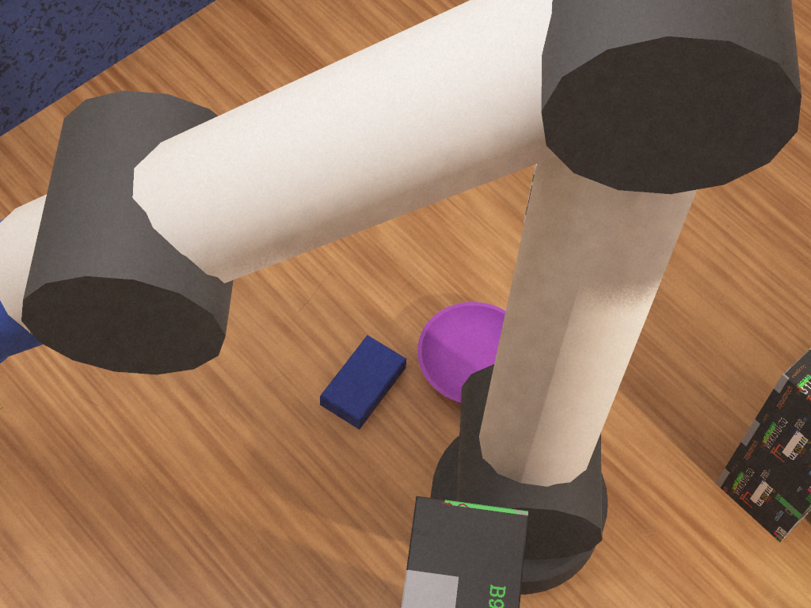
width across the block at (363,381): 37 mm.
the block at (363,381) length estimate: 63 mm.
